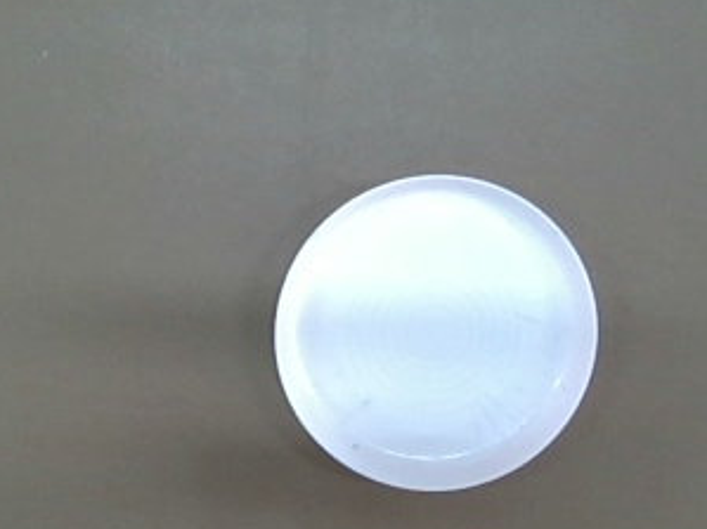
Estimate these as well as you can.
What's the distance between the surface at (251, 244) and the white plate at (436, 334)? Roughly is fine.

approx. 5 in

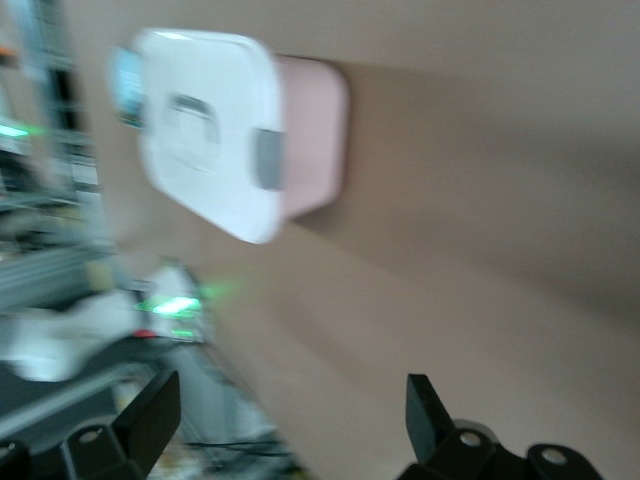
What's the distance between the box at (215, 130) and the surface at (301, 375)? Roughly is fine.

approx. 19 in

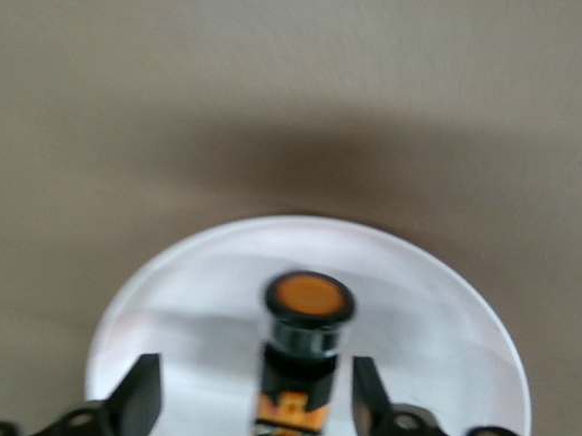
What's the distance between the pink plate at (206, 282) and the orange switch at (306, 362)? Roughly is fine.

approx. 2 in

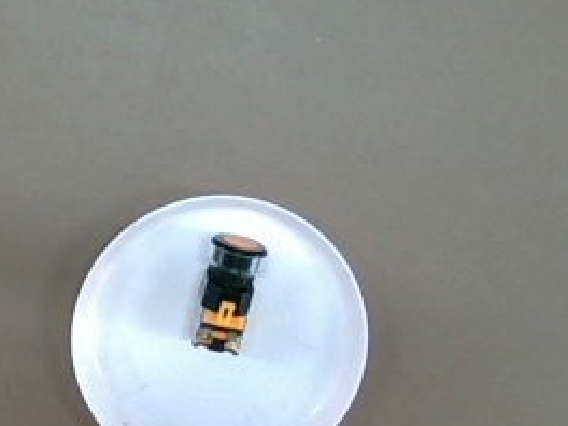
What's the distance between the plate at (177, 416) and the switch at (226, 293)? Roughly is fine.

approx. 4 in

